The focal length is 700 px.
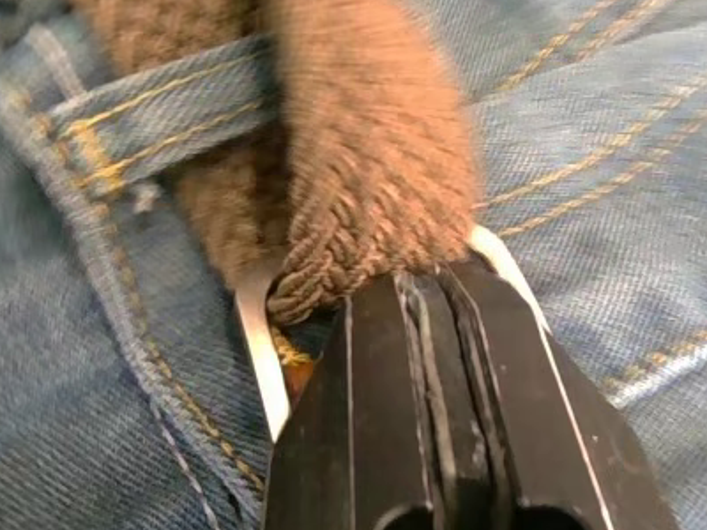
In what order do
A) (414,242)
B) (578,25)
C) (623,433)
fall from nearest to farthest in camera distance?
(623,433), (414,242), (578,25)

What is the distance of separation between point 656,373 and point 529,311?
3.7 cm

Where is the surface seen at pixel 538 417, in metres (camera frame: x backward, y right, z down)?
(-0.064, 0.017, 0.014)

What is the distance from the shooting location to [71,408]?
0.326ft

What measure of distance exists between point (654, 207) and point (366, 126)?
2.16 inches

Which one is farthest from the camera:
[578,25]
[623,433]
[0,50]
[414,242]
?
[578,25]

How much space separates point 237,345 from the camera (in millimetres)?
103

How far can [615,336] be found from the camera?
0.103 m

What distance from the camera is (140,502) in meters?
0.094

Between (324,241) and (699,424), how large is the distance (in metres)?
0.060

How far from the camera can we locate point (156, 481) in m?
0.095

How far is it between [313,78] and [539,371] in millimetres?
50

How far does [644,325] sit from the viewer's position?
104mm

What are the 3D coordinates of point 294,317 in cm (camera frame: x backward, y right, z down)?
(-9.6, -0.8, 0.7)

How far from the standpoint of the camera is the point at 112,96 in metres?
0.100

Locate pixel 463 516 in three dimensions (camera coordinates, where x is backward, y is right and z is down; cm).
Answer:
(-6.1, 1.0, 2.2)

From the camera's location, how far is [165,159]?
0.102 m

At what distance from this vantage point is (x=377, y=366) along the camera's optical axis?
0.069m

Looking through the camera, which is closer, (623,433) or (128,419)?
(623,433)

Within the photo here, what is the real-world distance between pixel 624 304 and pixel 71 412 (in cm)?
8.2

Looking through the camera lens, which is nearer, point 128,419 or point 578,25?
point 128,419

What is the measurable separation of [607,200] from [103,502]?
0.090m

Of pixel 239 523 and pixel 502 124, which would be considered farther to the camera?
pixel 502 124
